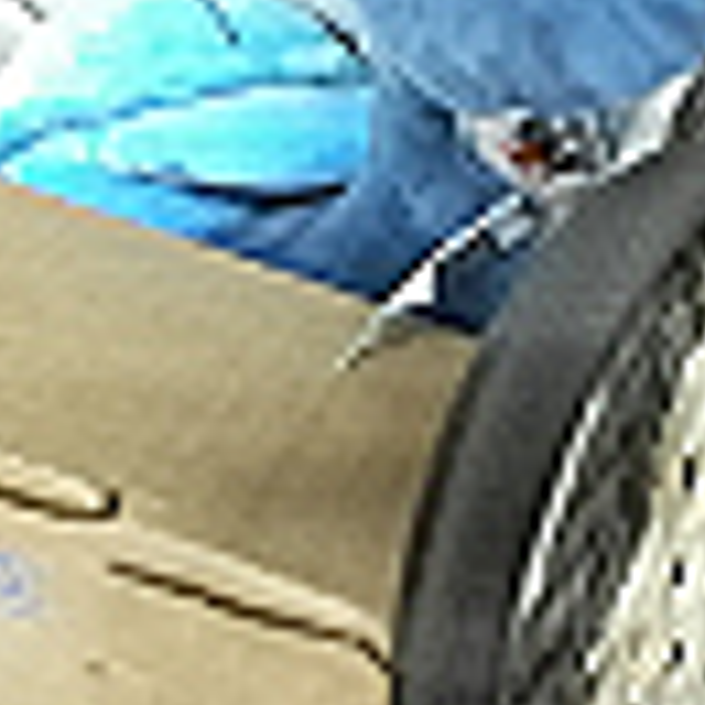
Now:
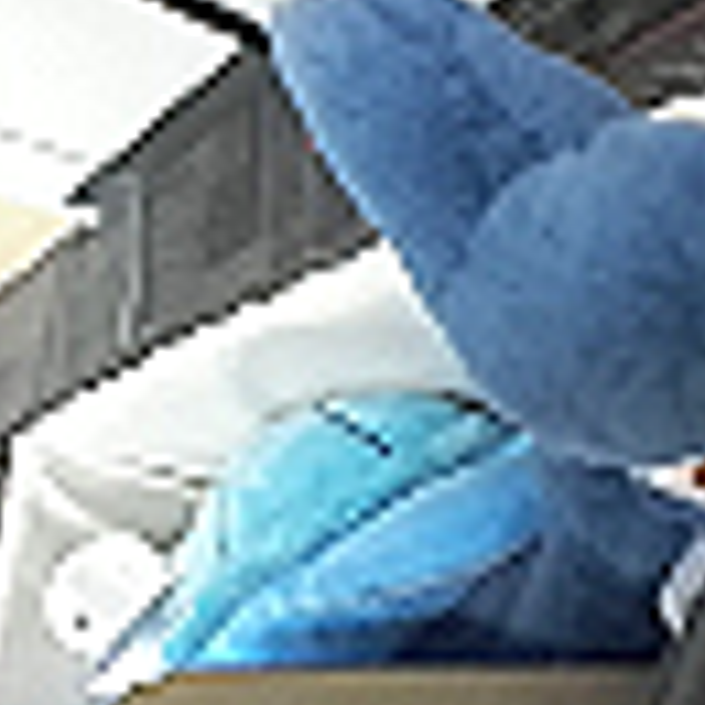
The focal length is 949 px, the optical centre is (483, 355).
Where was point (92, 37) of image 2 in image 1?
out of view
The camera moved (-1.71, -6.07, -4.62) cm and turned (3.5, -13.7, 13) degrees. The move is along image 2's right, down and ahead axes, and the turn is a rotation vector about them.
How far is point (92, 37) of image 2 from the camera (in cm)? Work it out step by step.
In image 1: out of view, so can't triangulate
Depth by eye ≈ 159.5 cm
